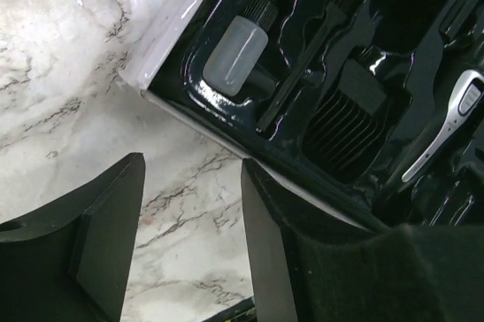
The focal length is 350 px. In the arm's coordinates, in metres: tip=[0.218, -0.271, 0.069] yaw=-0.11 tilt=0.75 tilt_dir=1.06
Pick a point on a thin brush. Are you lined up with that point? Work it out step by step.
Thin brush: at (312, 57)
Spot straight below the gripper: (161, 137)
Error right in the picture ≈ 0.060 m
Error up in the picture ≈ 0.046 m
Picture right, in the arm's axes = (cos(yaw), sin(yaw)) = (cos(-0.11), sin(-0.11)) = (0.994, -0.110)
Picture up, in the arm's axes = (-sin(yaw), cos(yaw)) = (0.110, 0.994)
Move = error right × picture right + error up × picture up = 0.060 × (0.994, -0.110) + 0.046 × (0.110, 0.994) = (0.065, 0.039) m
Target = tip + move = (0.218, -0.271) + (0.065, 0.039) = (0.283, -0.232) m
Length of the move = √(0.065² + 0.039²) = 0.076 m
Lined up (within 0.02 m)? 0.076 ≥ 0.02, so no
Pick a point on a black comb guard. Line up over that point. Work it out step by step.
Black comb guard: at (352, 119)
Spot straight below the gripper: (161, 137)
Error right in the picture ≈ 0.087 m
Error up in the picture ≈ 0.014 m
Picture right, in the arm's axes = (cos(yaw), sin(yaw)) = (cos(-0.11), sin(-0.11)) = (0.994, -0.110)
Picture up, in the arm's axes = (-sin(yaw), cos(yaw)) = (0.110, 0.994)
Move = error right × picture right + error up × picture up = 0.087 × (0.994, -0.110) + 0.014 × (0.110, 0.994) = (0.088, 0.004) m
Target = tip + move = (0.218, -0.271) + (0.088, 0.004) = (0.306, -0.267) m
Length of the move = √(0.088² + 0.004²) = 0.088 m
Lined up before the move (within 0.02 m)? 0.088 ≥ 0.02, so no
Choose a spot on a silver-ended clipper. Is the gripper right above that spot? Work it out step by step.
Silver-ended clipper: at (449, 119)
Spot straight below the gripper: (161, 137)
Error right in the picture ≈ 0.158 m
Error up in the picture ≈ 0.009 m
Picture right, in the arm's axes = (cos(yaw), sin(yaw)) = (cos(-0.11), sin(-0.11)) = (0.994, -0.110)
Picture up, in the arm's axes = (-sin(yaw), cos(yaw)) = (0.110, 0.994)
Move = error right × picture right + error up × picture up = 0.158 × (0.994, -0.110) + 0.009 × (0.110, 0.994) = (0.158, -0.008) m
Target = tip + move = (0.218, -0.271) + (0.158, -0.008) = (0.376, -0.279) m
Length of the move = √(0.158² + (-0.008)²) = 0.158 m
Lined up (within 0.02 m)? 0.158 ≥ 0.02, so no
